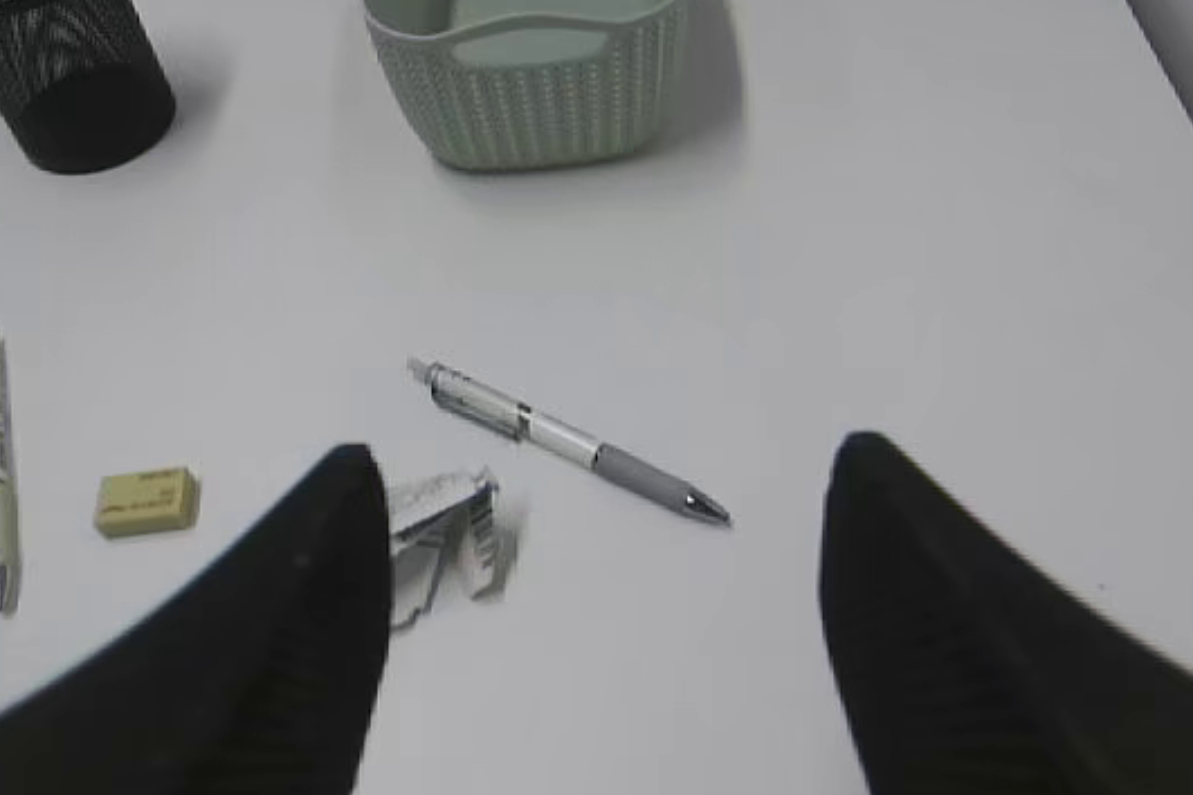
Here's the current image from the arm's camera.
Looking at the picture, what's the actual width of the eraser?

2.2 centimetres

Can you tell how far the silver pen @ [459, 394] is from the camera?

44.0 centimetres

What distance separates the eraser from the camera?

41.3 centimetres

